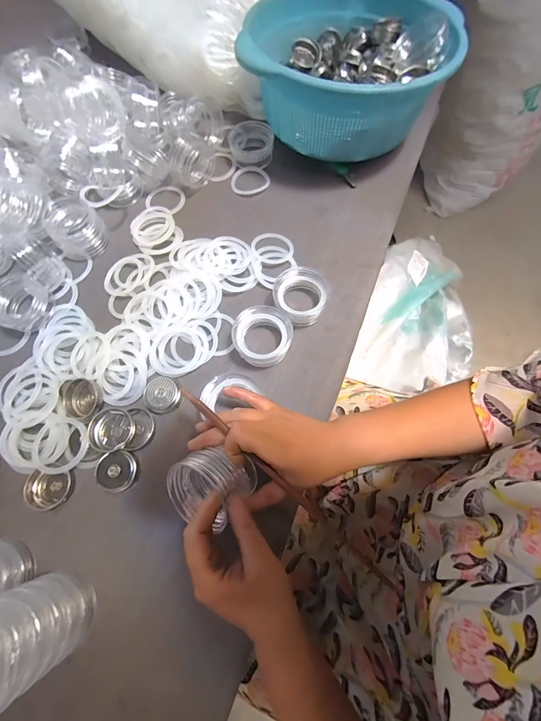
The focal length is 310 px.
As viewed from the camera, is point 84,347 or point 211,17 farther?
point 211,17

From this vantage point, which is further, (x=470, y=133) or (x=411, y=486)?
(x=470, y=133)

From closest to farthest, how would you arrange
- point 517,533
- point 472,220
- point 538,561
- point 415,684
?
point 538,561
point 517,533
point 415,684
point 472,220

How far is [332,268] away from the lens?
1.354 feet

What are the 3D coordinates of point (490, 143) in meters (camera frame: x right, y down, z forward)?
(0.798, -0.786, 1.122)

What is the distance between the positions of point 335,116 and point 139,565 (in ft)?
1.824

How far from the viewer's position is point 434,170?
1247 mm

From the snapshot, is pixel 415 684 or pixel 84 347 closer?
pixel 415 684

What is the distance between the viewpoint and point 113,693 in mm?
267

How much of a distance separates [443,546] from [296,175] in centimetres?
50.9

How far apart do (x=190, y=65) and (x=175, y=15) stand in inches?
2.43

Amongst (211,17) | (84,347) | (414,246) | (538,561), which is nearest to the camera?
(538,561)

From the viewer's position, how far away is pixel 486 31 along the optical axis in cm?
88.2

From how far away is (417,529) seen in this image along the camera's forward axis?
29.7 cm

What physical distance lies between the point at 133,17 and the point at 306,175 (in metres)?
0.370

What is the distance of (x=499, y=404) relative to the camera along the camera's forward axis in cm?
27.8

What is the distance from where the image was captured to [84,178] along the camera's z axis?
1.479ft

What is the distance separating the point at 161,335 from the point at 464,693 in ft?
1.281

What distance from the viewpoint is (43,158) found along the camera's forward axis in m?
0.420

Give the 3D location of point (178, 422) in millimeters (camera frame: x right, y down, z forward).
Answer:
(-105, 70, 353)

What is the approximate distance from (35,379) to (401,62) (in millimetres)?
638

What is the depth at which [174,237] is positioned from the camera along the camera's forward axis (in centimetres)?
44.0

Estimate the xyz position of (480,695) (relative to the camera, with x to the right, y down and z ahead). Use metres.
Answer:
(0.119, 0.190, 0.176)
